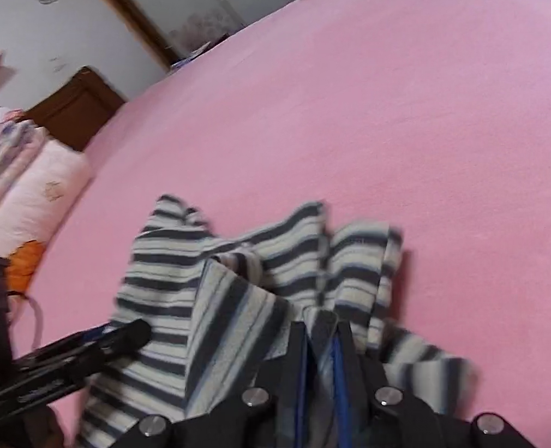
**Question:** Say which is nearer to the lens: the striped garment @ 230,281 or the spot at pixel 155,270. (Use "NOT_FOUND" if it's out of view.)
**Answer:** striped garment @ 230,281

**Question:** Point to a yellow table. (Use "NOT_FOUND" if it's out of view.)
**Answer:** NOT_FOUND

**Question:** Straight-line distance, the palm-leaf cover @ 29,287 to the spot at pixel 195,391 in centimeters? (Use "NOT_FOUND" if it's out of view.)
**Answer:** NOT_FOUND

